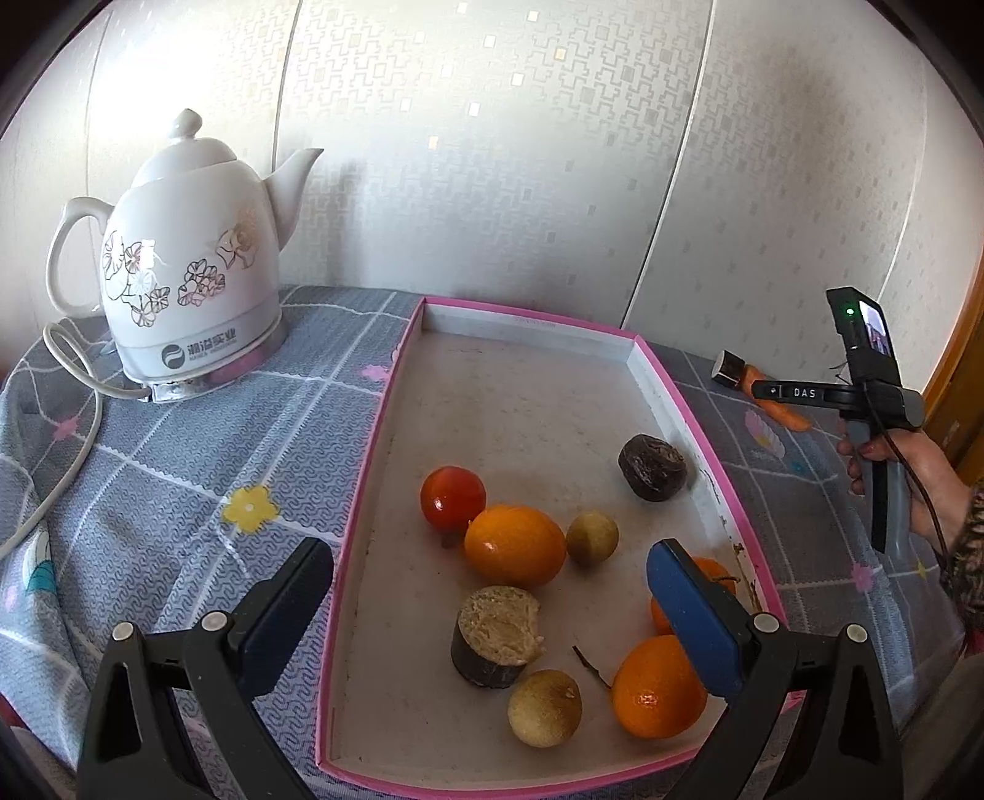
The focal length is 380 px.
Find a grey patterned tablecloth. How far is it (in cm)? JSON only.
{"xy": [184, 455], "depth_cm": 16.0}
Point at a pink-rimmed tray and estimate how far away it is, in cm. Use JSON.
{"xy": [676, 394], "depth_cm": 24.0}
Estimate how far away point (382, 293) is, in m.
0.340
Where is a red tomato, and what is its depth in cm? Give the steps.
Location: (453, 497)
Opposite edges: (426, 520), (482, 482)
Size in the image = √((482 - 426)² + (520 - 482)²) = 68 px
Physical size ≈ 2.9 cm
Distance from the camera = focal length × physical size / size in the image = 380 × 2.9 / 68 = 16.2 cm
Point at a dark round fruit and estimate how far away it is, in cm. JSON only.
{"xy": [651, 467], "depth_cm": 18.8}
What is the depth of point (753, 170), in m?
0.244
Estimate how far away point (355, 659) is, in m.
0.113
